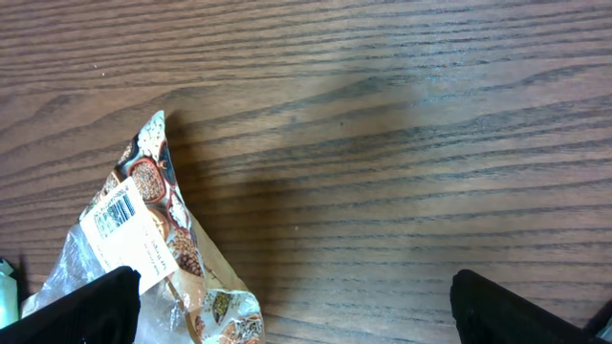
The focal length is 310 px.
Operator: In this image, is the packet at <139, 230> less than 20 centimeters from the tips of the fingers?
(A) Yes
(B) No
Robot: (A)
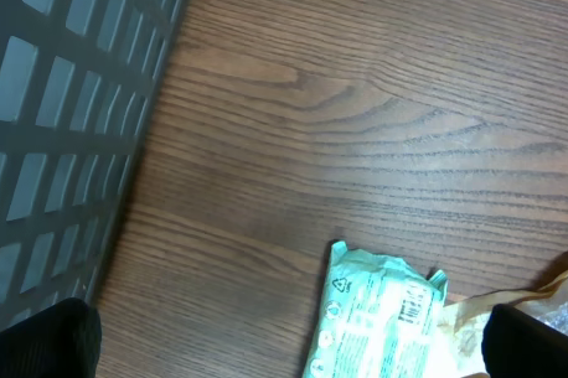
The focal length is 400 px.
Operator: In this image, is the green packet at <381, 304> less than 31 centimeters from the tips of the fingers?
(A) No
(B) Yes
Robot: (B)
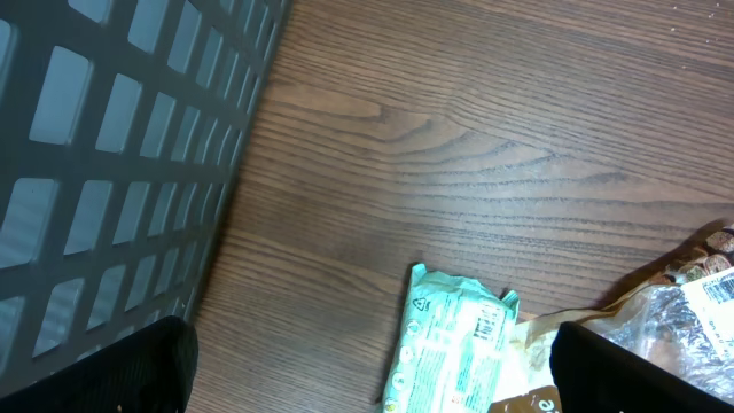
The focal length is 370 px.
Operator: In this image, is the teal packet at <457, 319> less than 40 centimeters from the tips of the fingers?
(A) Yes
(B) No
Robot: (A)
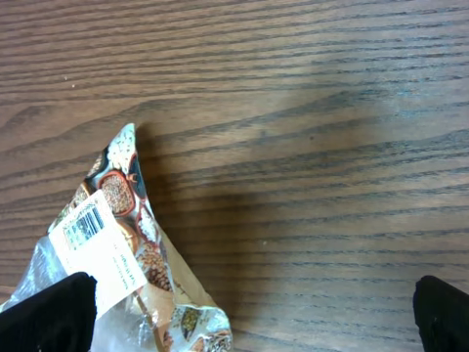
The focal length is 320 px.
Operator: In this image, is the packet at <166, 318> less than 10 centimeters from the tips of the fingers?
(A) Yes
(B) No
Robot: (A)
